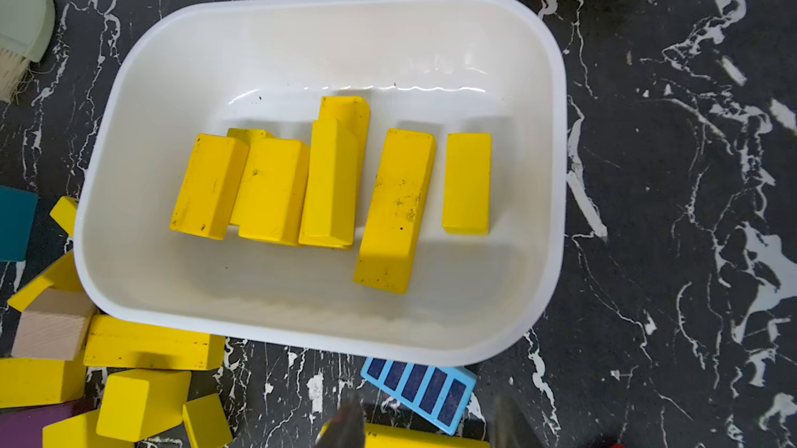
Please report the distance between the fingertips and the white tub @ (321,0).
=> ~18.9 cm.
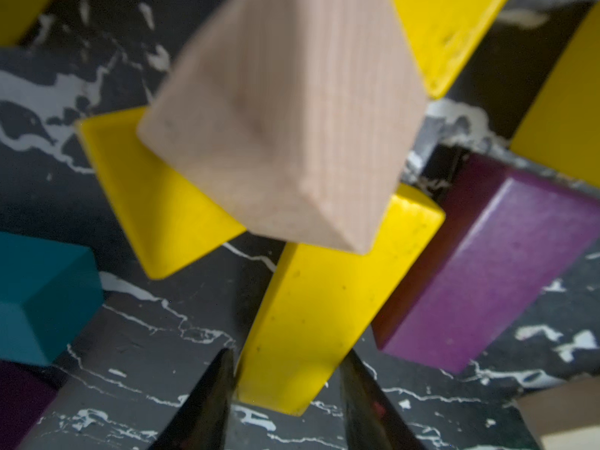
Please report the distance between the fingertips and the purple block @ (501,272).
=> ~7.3 cm.
